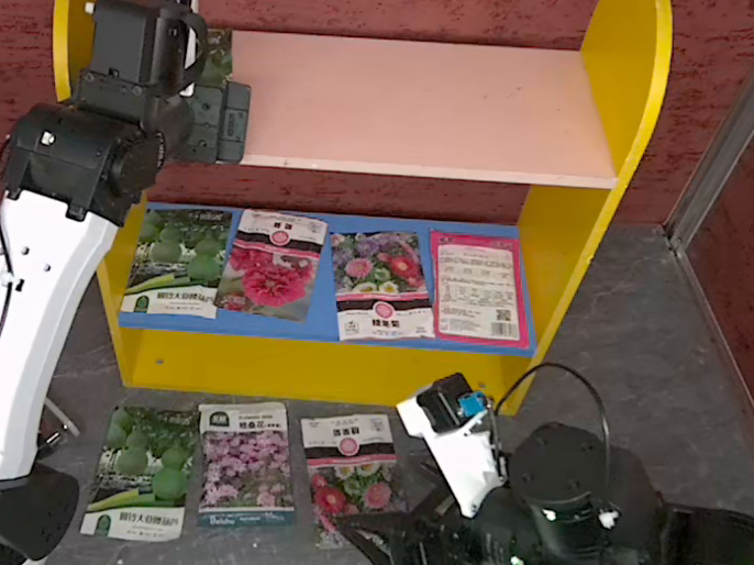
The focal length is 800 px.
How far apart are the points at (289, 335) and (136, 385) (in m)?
0.234
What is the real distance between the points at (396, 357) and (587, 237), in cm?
35.2
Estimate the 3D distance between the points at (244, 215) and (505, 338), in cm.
36.1
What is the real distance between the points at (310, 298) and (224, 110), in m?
0.334
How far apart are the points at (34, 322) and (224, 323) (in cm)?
45.8
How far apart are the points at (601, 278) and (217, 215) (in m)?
0.583
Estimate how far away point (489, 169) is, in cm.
71.8
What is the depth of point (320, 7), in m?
0.982
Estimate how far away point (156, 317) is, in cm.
94.9
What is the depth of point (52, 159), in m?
0.505
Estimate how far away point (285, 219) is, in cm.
103.6
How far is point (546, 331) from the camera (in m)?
0.886
